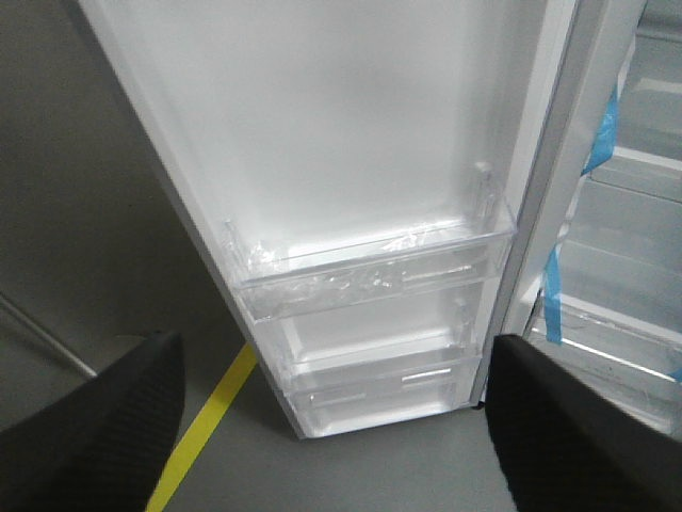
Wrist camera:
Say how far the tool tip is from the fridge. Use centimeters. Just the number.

40.0

